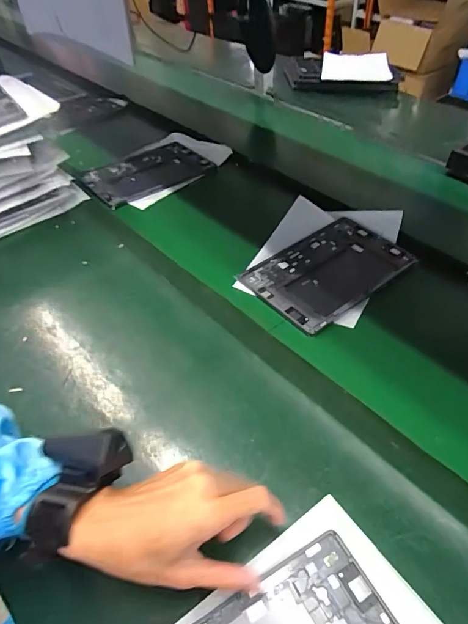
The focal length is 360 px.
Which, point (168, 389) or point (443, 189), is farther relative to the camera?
point (443, 189)

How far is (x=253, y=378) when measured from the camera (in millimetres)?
452

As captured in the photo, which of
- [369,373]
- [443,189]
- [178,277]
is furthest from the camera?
[443,189]

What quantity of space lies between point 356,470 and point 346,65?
1599mm

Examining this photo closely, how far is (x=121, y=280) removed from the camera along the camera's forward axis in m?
0.653

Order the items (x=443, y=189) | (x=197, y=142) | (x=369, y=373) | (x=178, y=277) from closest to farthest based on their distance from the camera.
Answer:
1. (x=369, y=373)
2. (x=178, y=277)
3. (x=443, y=189)
4. (x=197, y=142)

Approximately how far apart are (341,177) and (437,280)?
524mm

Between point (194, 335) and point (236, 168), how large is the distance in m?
0.529

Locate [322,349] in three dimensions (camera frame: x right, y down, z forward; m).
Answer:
(0.125, 0.055, 0.489)

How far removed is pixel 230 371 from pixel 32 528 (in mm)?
263

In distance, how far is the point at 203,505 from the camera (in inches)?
9.50

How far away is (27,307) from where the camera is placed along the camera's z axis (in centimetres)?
61.9

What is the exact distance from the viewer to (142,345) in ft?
1.780

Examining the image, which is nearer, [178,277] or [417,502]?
[417,502]

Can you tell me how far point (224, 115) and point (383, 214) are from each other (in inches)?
28.26

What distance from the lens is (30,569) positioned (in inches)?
13.01

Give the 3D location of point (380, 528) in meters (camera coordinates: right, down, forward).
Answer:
(0.143, 0.211, 0.304)

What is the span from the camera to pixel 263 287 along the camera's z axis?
1.919 feet

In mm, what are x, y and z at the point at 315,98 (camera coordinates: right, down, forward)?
(277, -653, 1289)

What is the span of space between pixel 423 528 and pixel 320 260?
0.439 metres

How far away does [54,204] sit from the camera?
77.9 centimetres

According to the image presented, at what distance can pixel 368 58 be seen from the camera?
4.843ft

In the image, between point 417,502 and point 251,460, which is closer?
point 417,502
